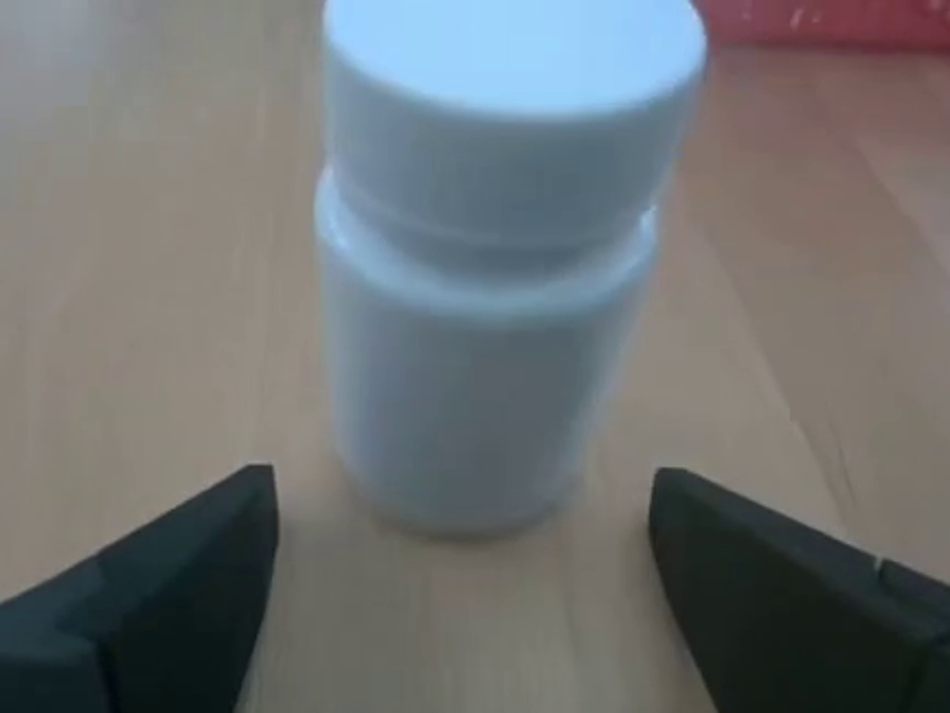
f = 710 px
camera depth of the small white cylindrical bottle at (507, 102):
6.0 centimeters.
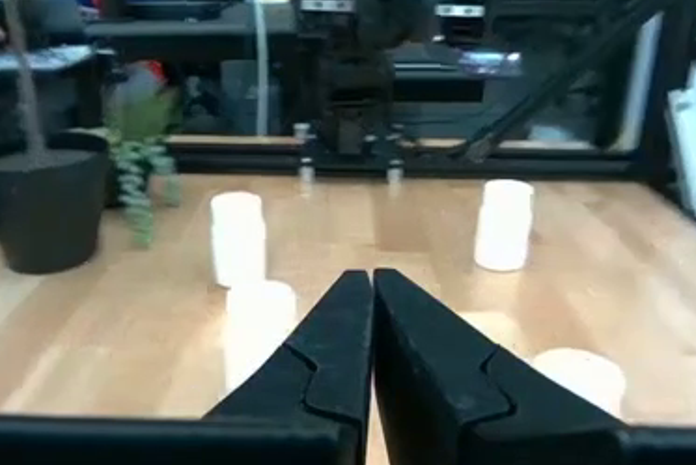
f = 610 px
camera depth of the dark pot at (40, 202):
47.0 centimeters.
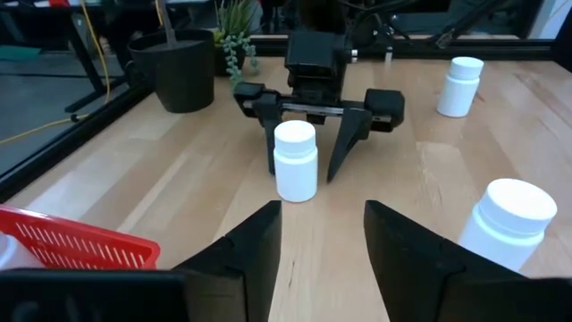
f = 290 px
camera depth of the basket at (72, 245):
19.7 centimeters.
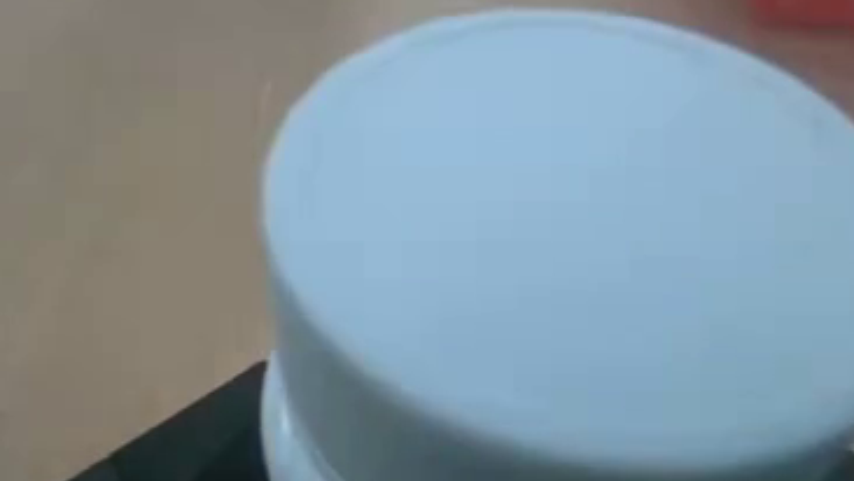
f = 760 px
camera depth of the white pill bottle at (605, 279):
5.5 centimeters.
